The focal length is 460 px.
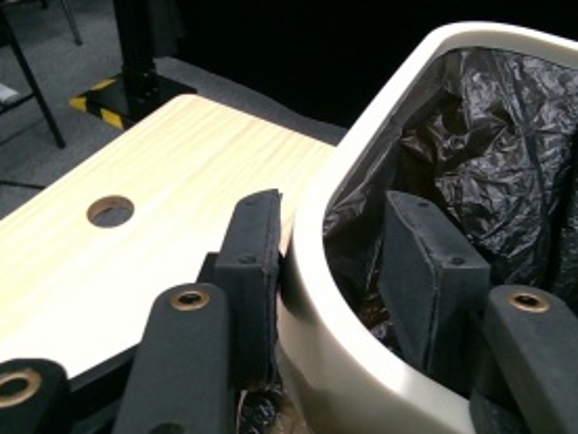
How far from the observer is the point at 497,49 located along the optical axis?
17.8 centimetres

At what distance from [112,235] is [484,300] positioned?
0.462 m

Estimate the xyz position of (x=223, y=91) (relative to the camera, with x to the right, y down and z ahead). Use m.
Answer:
(-0.245, -0.469, 1.688)

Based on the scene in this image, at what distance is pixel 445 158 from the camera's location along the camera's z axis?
0.553ft

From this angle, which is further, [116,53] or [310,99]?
[116,53]

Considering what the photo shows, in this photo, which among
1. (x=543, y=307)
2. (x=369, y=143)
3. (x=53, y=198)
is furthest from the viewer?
(x=53, y=198)

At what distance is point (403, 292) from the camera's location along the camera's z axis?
0.084 meters

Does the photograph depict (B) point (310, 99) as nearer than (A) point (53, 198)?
No

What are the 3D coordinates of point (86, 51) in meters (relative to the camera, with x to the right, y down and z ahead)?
(-0.891, -0.731, 1.994)

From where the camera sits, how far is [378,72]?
129.1cm

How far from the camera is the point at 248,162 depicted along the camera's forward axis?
582 mm

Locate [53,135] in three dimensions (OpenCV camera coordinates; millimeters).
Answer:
(-817, -284, 1577)

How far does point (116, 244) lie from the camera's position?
1.545 feet

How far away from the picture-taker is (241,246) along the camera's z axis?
0.267ft

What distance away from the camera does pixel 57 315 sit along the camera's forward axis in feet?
1.343

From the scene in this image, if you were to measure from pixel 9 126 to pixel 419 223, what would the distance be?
1836 millimetres

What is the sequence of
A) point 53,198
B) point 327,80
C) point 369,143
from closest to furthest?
1. point 369,143
2. point 53,198
3. point 327,80

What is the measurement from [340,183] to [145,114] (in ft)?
5.499

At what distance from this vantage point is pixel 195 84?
1715mm

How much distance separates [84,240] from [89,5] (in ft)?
7.554

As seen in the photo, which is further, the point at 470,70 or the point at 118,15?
the point at 118,15

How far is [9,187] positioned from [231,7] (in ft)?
2.907
